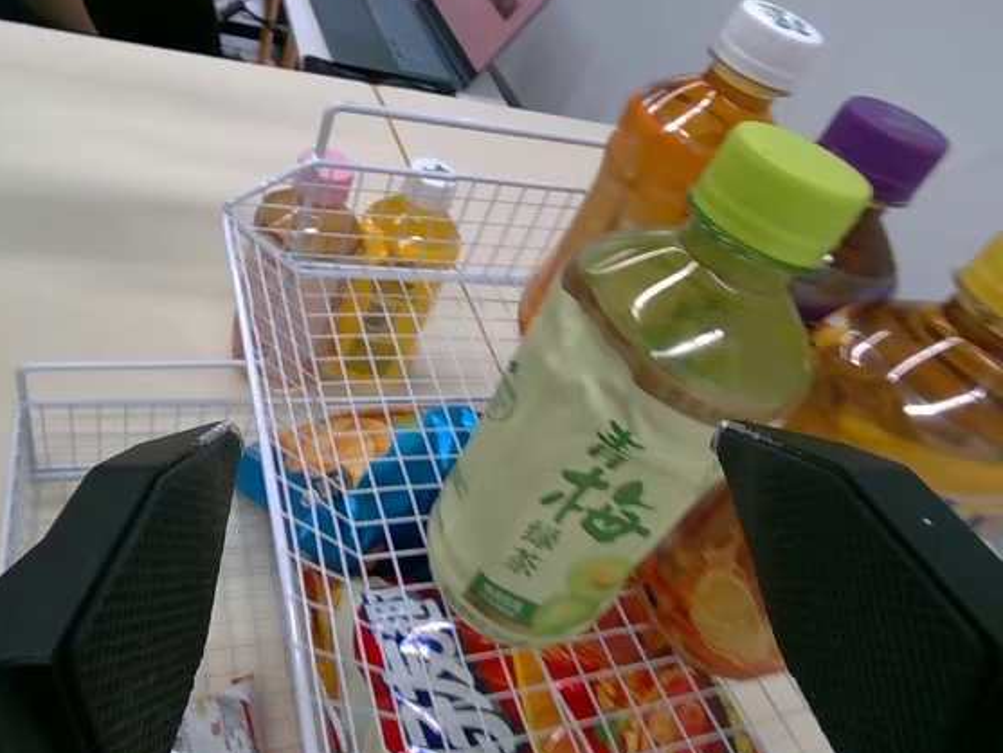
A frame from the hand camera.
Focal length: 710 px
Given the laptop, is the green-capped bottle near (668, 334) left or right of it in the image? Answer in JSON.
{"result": "right"}
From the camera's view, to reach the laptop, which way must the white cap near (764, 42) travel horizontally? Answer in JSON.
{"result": "left"}
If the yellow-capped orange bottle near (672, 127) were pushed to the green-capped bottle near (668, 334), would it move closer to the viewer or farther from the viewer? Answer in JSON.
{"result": "closer"}
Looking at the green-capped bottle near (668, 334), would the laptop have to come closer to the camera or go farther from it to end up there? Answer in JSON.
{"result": "closer"}
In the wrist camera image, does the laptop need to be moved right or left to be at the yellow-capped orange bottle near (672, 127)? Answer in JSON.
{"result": "right"}
